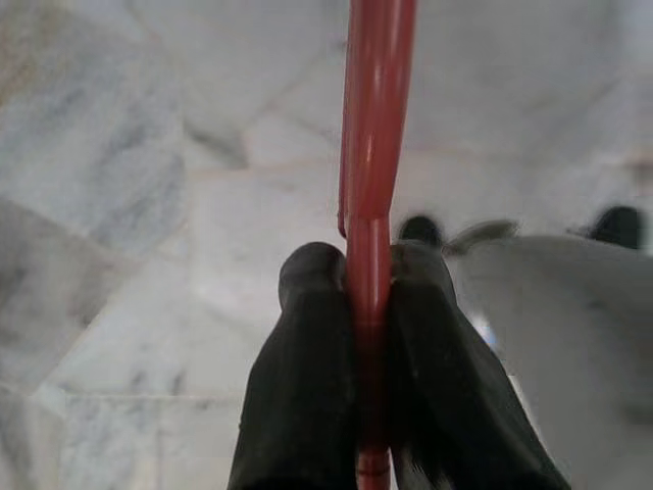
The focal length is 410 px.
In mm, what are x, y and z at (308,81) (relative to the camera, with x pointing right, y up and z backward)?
(-31, 243, -599)

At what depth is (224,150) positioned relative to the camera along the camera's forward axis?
0.63m

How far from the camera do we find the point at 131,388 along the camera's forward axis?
0.71 meters

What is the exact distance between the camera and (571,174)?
0.59m

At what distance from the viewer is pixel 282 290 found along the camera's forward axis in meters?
0.08

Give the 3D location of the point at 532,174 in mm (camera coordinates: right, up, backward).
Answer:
(291, 106, -592)

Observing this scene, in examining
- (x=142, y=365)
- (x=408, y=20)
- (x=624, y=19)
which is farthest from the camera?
(x=142, y=365)

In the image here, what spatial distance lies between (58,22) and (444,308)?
2.554ft

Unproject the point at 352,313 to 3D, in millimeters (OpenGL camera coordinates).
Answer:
(4, -11, -71)

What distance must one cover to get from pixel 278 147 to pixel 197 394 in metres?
0.44

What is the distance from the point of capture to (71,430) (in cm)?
74.0

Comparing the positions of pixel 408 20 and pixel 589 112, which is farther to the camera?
pixel 589 112

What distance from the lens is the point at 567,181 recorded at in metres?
0.59

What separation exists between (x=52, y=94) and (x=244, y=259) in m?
0.40

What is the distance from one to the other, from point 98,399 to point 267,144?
1.765 ft

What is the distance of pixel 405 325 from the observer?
6.4 centimetres

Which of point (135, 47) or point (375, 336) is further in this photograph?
point (135, 47)

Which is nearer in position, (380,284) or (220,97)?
(380,284)

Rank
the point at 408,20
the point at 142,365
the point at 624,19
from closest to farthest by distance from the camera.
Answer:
the point at 408,20 → the point at 624,19 → the point at 142,365

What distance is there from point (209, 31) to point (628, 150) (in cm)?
62.0

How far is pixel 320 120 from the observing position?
0.61 metres

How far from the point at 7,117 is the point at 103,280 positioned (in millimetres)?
296

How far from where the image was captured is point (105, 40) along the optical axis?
614 mm
